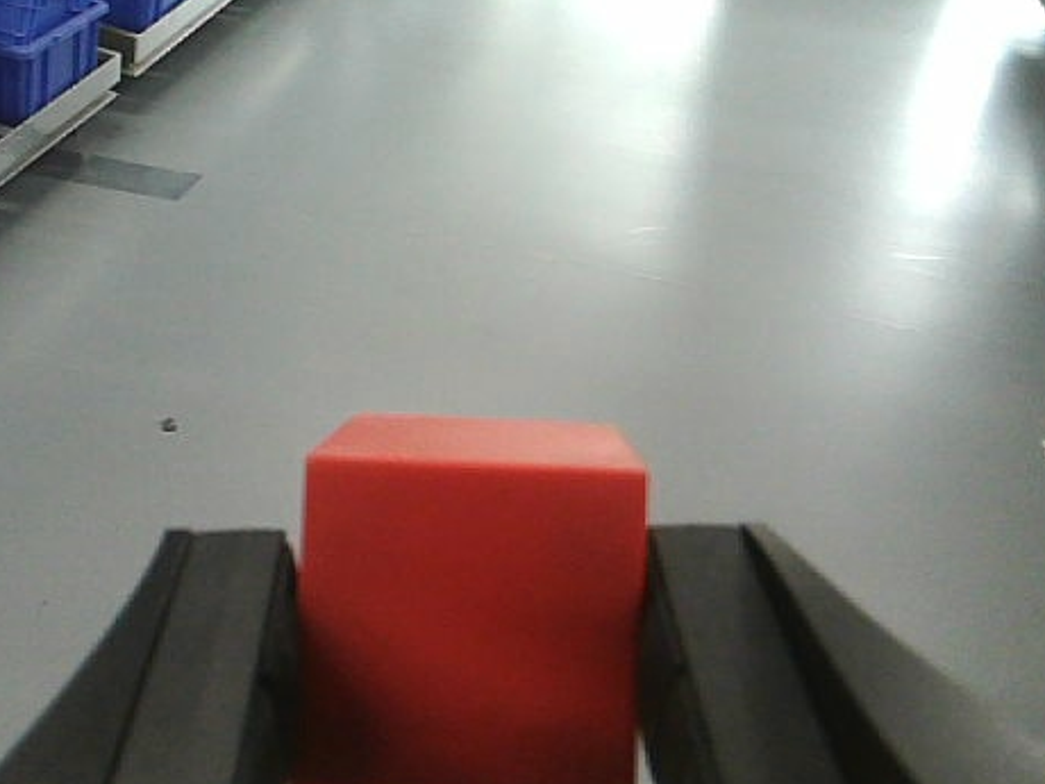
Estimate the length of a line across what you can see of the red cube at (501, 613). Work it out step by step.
Real span ~ 3.2 cm
Edge pixels: (301, 603), (639, 620)
Span in the image = sqrt((639 - 301)**2 + (620 - 603)**2) = 338 px
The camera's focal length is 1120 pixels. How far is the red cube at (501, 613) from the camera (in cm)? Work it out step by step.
Depth = focal length * real span / span in the image = 1120 * 3.2 / 338 = 10.6 cm
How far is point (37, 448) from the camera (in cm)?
170.0
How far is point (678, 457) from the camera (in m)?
1.76
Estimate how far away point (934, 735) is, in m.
0.08
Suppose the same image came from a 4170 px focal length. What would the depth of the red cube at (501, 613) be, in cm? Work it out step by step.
Depth = focal length * real span / span in the image = 4170 * 3.2 / 338 = 39.5 cm
